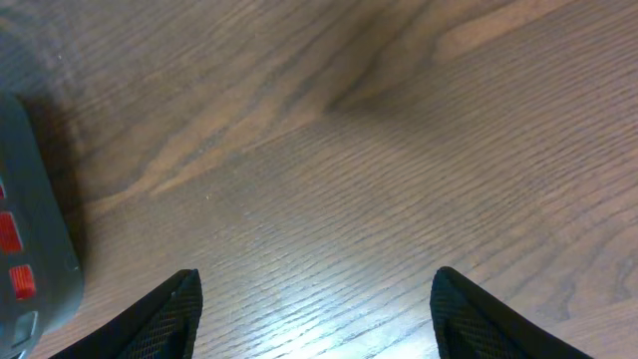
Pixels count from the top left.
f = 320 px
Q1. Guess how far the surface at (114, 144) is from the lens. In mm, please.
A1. Roughly 247 mm from the viewpoint.

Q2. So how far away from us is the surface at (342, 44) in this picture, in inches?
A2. Around 8.8 in.

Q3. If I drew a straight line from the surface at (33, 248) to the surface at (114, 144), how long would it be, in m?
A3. They're about 0.087 m apart.

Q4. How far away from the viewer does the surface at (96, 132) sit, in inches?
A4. 9.8 in.

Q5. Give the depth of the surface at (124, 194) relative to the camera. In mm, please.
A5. It's 244 mm away.

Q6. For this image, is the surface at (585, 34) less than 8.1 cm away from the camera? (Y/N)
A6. N.

